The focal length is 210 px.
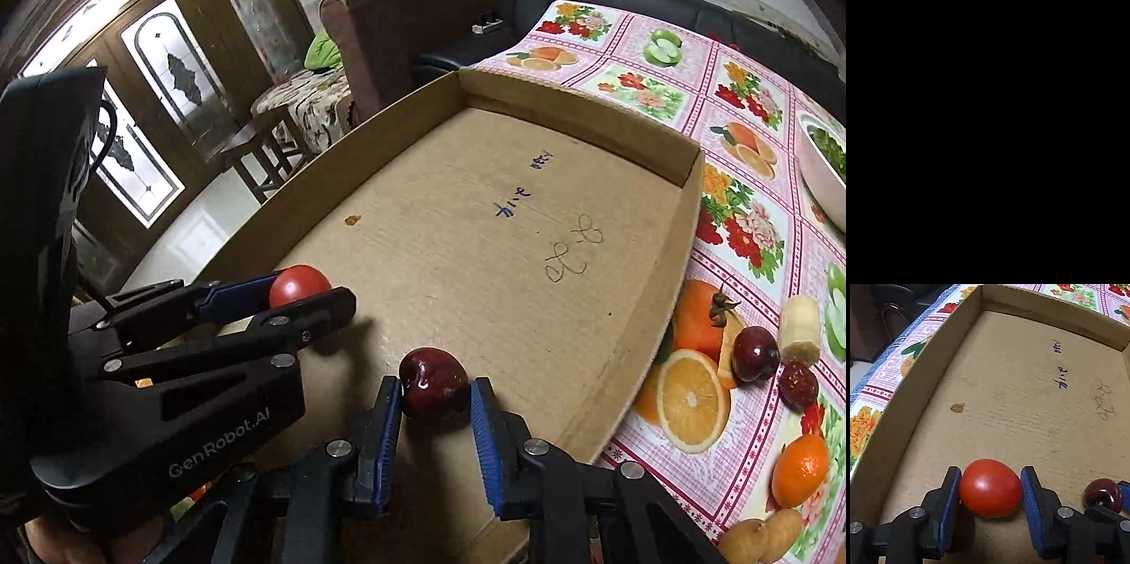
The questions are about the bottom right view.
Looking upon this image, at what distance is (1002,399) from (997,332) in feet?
0.300

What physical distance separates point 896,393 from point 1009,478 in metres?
0.087

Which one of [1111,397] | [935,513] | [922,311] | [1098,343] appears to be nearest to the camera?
[935,513]

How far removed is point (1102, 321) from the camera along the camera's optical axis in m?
0.207

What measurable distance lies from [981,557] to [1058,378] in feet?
0.528

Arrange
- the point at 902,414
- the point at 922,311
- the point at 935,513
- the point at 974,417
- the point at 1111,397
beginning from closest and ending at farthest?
the point at 935,513 → the point at 902,414 → the point at 974,417 → the point at 1111,397 → the point at 922,311

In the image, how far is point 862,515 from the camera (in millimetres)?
102

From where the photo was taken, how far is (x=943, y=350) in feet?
0.573

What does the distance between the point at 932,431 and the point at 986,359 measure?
8.7 cm

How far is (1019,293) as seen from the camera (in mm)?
212

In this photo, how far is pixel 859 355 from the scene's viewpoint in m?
1.180

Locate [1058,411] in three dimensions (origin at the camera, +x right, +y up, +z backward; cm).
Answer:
(5.6, 1.0, -16.9)

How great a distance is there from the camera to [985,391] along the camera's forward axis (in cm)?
17.4

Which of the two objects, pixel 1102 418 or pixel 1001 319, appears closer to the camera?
pixel 1102 418

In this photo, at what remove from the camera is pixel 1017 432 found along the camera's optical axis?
15.6 cm

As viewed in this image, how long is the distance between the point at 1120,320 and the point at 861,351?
1410 mm

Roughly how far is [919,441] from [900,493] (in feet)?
0.134

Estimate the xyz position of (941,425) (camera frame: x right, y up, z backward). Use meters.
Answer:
(-0.036, -0.001, -0.156)

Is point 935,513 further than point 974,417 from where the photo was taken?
No

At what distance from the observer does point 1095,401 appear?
17.8cm

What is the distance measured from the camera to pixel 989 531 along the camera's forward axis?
4.73 inches

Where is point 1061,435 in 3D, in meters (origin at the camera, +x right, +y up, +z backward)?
(0.056, -0.009, -0.158)
